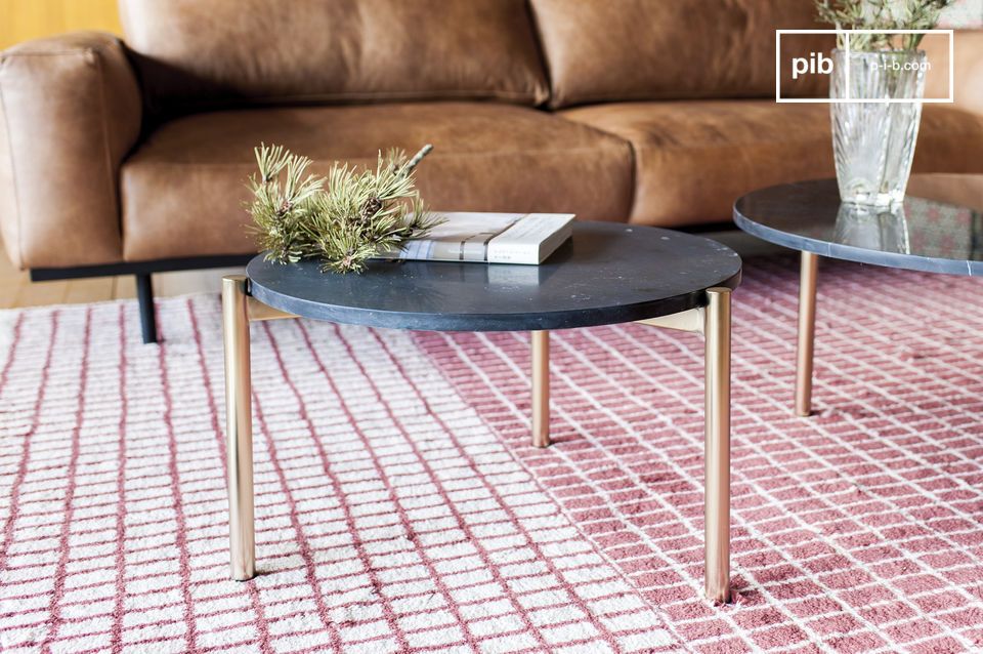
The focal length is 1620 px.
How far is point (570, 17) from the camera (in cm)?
367.6
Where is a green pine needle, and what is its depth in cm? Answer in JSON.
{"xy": [336, 209], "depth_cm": 203.7}
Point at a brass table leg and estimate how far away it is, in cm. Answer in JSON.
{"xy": [716, 445], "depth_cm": 197.4}
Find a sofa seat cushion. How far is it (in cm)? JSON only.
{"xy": [453, 176], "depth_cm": 301.3}
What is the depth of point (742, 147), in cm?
327.5
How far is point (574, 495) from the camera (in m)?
2.32
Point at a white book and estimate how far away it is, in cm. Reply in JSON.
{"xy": [489, 239], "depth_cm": 209.3}
